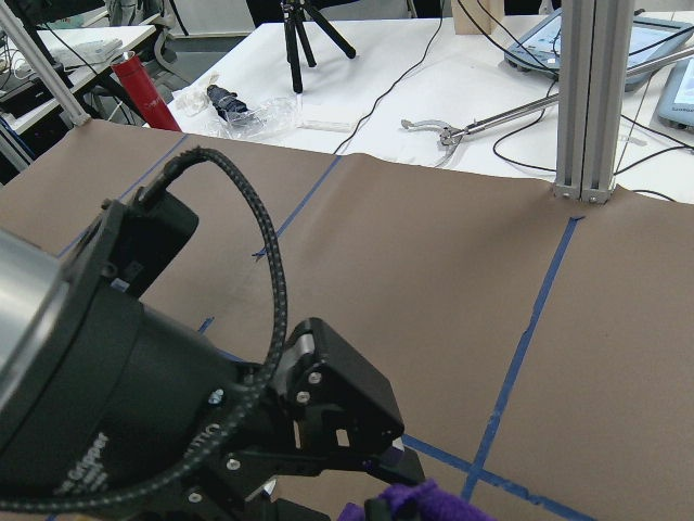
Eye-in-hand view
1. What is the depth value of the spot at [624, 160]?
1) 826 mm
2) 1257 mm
1) 826 mm
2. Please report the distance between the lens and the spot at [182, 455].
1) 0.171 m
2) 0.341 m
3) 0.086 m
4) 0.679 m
1) 0.171 m
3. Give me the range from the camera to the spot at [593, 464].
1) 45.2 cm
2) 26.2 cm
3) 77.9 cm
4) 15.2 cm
1) 45.2 cm
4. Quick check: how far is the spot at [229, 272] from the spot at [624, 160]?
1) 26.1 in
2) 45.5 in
1) 26.1 in
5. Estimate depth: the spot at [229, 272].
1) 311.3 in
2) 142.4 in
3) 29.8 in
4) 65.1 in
3) 29.8 in
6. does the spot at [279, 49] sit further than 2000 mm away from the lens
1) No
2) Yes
1) No
